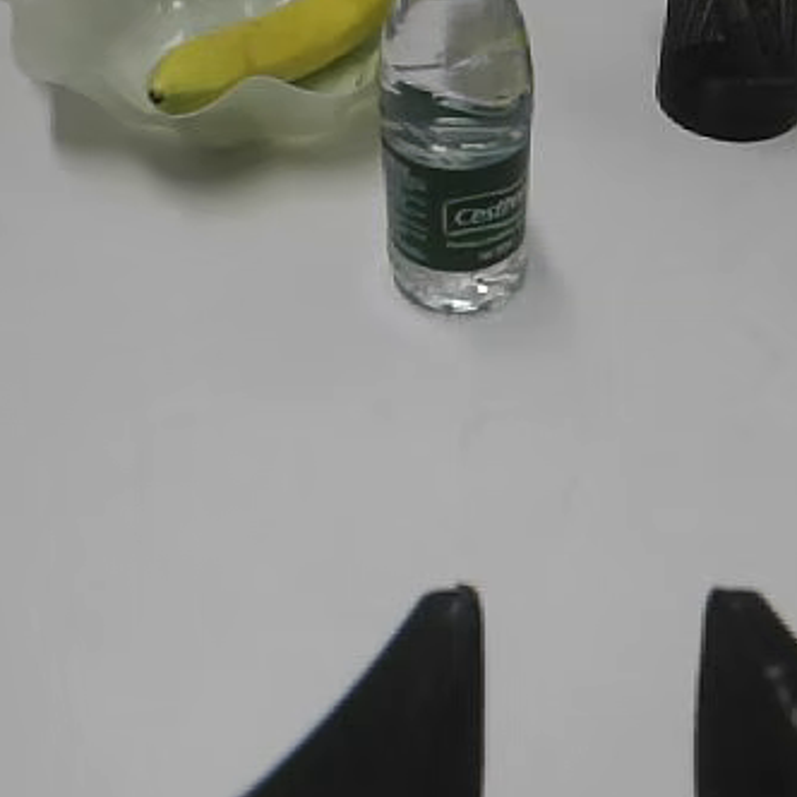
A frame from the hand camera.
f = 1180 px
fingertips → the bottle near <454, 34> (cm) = 32.7
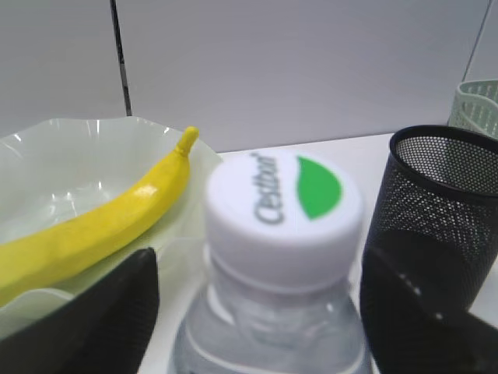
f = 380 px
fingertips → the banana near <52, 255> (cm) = 15.7
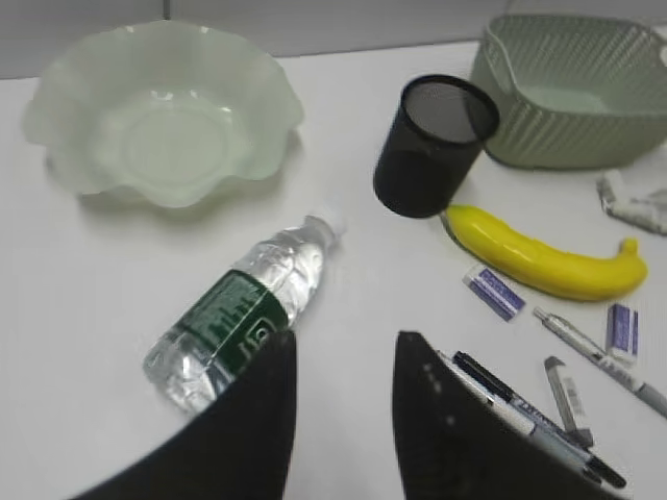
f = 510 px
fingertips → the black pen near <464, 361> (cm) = 29.2
